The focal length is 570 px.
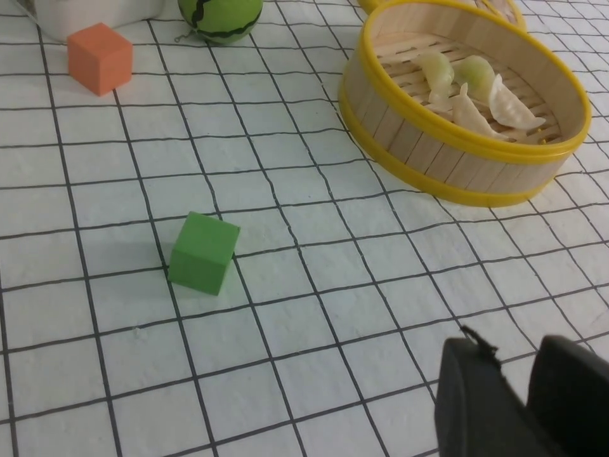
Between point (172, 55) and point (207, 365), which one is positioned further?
point (172, 55)

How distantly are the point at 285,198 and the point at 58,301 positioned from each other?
189mm

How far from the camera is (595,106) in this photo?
0.722m

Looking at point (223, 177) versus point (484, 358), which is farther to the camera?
point (223, 177)

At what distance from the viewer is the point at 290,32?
630 millimetres

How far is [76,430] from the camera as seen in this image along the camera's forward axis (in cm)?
29.8

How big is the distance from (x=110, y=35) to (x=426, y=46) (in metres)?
0.320

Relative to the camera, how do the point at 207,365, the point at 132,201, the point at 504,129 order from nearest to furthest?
the point at 207,365
the point at 132,201
the point at 504,129

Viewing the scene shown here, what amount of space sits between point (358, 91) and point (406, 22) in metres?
0.137

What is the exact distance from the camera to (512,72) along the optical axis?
59.1cm

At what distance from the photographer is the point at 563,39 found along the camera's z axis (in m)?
0.824

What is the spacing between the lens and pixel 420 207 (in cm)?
49.9

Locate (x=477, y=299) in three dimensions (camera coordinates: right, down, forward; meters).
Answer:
(0.133, 0.055, 0.448)

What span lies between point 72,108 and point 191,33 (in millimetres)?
168

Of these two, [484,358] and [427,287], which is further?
[427,287]

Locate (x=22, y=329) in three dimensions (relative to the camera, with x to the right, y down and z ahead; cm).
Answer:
(-16.1, 5.8, 32.4)

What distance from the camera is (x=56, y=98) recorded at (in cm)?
45.1

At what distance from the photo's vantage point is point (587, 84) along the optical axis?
75.4 centimetres

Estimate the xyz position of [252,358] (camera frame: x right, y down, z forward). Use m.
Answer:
(-0.033, 0.081, 0.355)

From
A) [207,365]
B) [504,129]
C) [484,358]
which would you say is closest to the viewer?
[484,358]

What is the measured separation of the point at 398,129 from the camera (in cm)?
46.8

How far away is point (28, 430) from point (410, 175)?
0.342 m

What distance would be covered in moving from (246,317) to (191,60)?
28.1 cm
